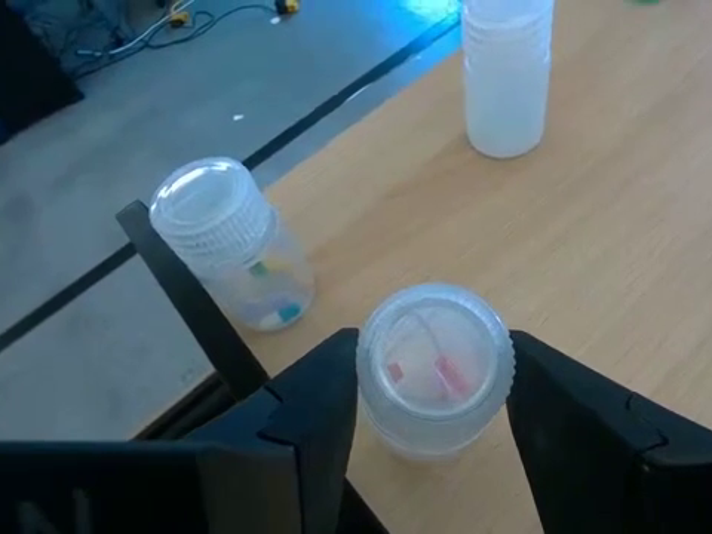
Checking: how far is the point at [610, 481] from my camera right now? Somewhere near 0.061 m.
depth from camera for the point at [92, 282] Around 1.599 m.
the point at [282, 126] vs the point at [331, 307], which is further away the point at [282, 126]
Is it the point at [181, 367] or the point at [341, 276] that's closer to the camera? The point at [341, 276], it seems.
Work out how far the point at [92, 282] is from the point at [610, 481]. Estimated: 1.771 m.
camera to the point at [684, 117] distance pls That's 0.193 m.
